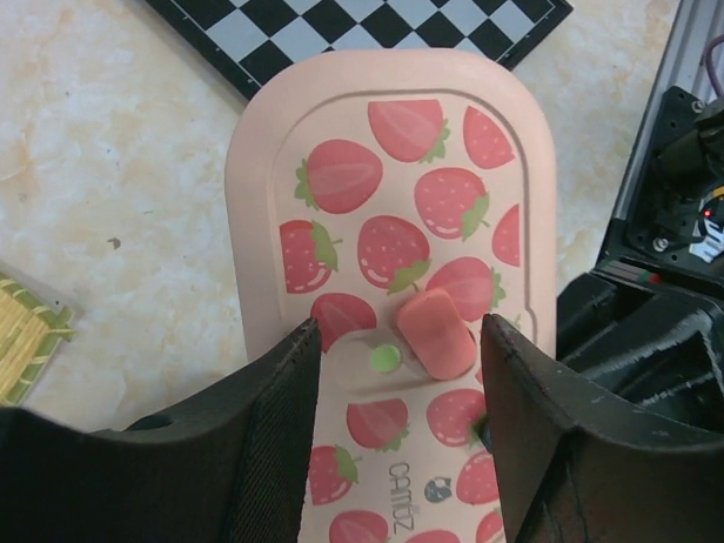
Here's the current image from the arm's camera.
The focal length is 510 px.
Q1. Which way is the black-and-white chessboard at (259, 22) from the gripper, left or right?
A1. left

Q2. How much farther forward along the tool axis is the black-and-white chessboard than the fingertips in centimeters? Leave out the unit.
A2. 33.8

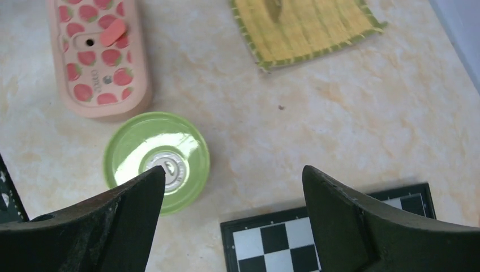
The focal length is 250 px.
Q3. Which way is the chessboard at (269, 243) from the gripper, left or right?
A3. right

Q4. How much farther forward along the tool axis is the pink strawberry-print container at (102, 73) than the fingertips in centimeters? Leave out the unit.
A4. 16.8

